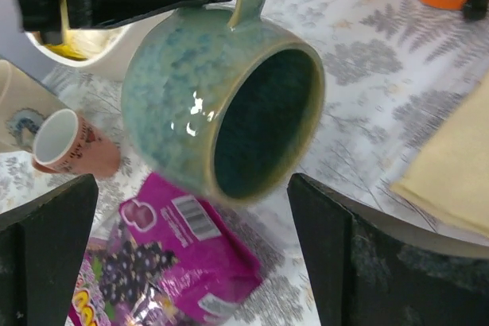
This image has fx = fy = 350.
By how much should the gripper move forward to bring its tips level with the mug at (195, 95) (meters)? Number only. 0.027
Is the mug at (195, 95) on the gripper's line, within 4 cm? Yes.
